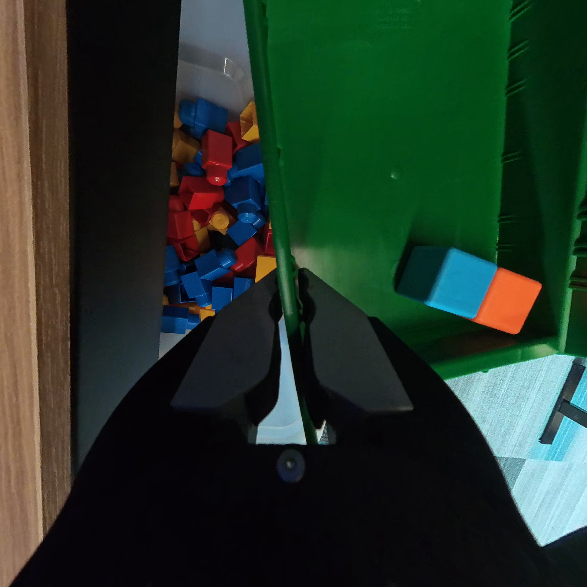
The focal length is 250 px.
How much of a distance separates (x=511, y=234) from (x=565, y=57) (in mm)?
109

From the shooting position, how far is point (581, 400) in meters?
1.604

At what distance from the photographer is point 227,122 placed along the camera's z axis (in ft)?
1.135

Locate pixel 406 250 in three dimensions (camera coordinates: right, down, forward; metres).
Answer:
(0.089, -0.034, 0.194)

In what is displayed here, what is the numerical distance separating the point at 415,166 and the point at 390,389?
0.584 feet

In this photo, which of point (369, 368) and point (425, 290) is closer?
point (369, 368)

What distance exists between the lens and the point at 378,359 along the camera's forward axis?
0.255ft

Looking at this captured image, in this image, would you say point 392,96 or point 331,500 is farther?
point 392,96

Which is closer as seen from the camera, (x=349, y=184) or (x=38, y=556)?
(x=38, y=556)

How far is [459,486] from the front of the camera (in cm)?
5.0

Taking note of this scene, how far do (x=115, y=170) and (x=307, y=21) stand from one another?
0.165 meters

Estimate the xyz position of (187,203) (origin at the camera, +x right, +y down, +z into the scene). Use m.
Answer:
(-0.149, -0.127, 0.346)

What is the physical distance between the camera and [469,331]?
204mm

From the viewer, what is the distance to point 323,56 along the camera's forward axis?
156mm

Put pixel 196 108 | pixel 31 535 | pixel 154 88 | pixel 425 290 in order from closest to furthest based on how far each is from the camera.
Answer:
pixel 31 535 < pixel 154 88 < pixel 425 290 < pixel 196 108

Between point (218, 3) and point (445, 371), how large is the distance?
1.122 ft

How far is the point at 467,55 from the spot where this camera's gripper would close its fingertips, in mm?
196

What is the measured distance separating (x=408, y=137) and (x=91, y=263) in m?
0.205

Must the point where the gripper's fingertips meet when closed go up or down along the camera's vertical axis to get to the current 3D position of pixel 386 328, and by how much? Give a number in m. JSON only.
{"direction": "down", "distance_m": 0.028}

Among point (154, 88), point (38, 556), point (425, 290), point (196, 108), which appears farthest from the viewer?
point (196, 108)

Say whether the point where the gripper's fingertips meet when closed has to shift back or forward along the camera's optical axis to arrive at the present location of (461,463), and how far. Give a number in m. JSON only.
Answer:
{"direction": "back", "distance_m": 0.099}

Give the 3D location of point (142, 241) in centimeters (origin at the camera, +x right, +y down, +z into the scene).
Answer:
(-5.6, -1.9, 9.2)

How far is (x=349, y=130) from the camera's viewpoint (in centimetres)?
16.9

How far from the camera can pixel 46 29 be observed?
0.047 metres

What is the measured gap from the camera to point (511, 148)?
18.7cm

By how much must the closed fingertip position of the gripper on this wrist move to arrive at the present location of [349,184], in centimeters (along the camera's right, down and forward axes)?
(4.0, -6.3, 2.4)
